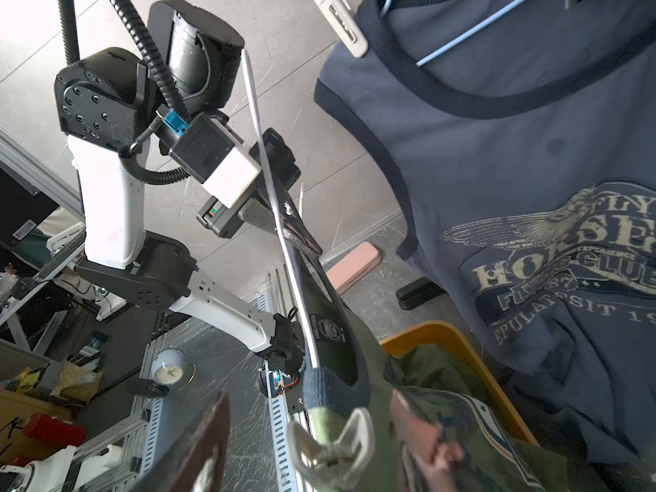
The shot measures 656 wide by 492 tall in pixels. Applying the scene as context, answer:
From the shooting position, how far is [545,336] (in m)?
0.387

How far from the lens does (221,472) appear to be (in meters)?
0.066

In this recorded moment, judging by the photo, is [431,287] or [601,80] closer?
[601,80]

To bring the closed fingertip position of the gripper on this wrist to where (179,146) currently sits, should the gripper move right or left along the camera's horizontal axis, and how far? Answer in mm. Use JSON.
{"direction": "left", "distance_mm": 78}

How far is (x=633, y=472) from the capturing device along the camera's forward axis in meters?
0.358

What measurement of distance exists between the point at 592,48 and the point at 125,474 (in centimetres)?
103.2

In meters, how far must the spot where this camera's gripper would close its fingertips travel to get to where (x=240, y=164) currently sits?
0.124

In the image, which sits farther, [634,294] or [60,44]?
[60,44]

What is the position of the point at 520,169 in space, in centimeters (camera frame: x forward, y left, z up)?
(27.1, -18.1, 6.7)

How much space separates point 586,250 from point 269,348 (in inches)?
19.80

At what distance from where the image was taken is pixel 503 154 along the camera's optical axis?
26.4cm

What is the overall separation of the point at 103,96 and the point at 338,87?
0.653 feet

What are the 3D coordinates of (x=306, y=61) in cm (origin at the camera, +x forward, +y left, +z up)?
(58.2, 4.7, 36.4)

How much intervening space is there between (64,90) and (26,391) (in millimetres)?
2618

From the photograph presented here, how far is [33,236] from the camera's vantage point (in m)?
0.662

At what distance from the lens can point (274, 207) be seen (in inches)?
8.77

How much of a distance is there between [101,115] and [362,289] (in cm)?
58.5

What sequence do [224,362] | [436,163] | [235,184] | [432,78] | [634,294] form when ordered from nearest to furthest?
[235,184] < [432,78] < [436,163] < [634,294] < [224,362]

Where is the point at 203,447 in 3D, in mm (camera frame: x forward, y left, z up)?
(65, 30, -46)

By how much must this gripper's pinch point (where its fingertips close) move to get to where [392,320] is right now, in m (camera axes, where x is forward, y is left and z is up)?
(0.520, -0.145, -0.101)

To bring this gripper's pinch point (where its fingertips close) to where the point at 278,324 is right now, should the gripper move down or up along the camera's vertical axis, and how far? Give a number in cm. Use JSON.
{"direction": "down", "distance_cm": 10.3}

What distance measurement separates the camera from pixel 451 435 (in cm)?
27.3

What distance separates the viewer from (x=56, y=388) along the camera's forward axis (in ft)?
6.028

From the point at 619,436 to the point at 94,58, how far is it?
0.696 metres

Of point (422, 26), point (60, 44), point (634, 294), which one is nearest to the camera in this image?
point (422, 26)

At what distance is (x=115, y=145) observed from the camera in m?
0.247

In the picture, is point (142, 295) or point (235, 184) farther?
point (142, 295)
